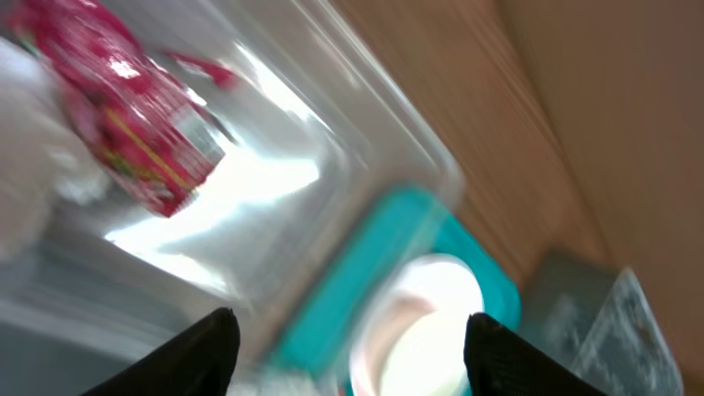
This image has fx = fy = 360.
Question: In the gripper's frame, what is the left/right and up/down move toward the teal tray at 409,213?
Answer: right: 5.8 cm and down: 10.3 cm

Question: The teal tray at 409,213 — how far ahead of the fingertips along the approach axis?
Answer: 25.2 cm

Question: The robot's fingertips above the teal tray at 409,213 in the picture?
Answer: no

